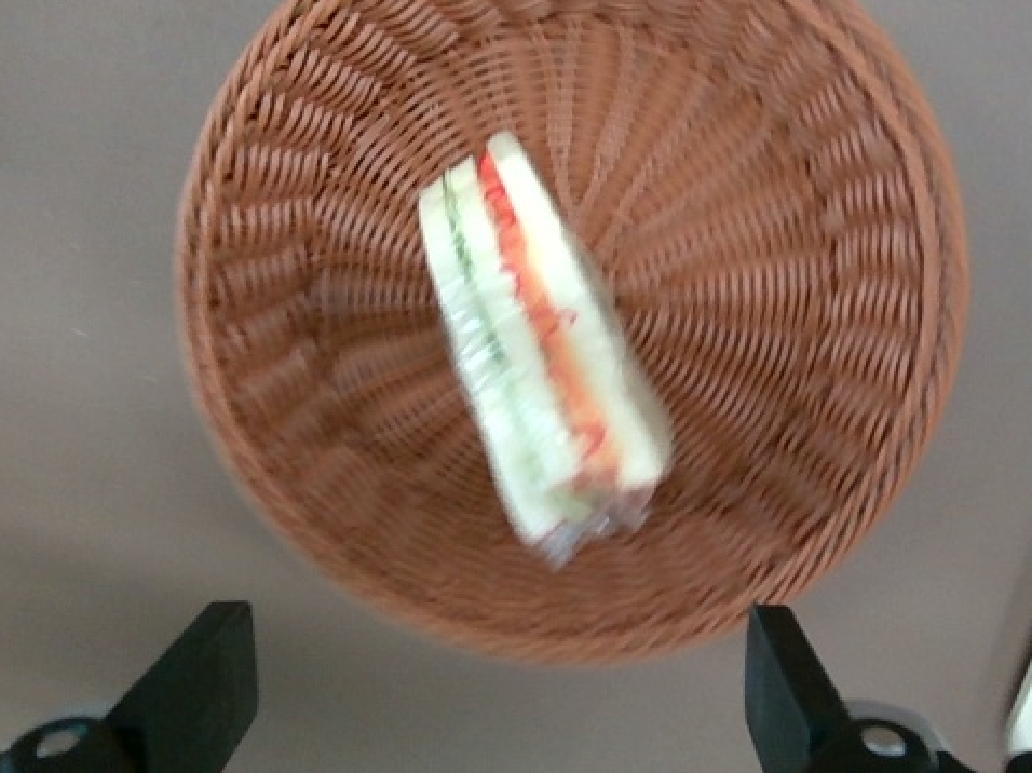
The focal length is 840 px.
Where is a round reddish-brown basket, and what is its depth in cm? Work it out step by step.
Pixel: (307, 102)
Opposite edges: (182, 230), (963, 317)
Size in the image = sqrt((963 - 182)^2 + (317 - 230)^2) = 786 px
True size ≈ 28.5 cm
Distance = focal length * true size / size in the image = 840 * 28.5 / 786 = 30.5 cm
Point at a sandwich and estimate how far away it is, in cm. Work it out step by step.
Pixel: (538, 340)
Opposite edges: (462, 383), (612, 308)
Size in the image = sqrt((612 - 462)^2 + (383 - 308)^2) = 168 px
True size ≈ 5.6 cm
Distance = focal length * true size / size in the image = 840 * 5.6 / 168 = 28.0 cm
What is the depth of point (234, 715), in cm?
14.1
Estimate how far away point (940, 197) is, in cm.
29.4
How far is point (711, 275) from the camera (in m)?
0.350
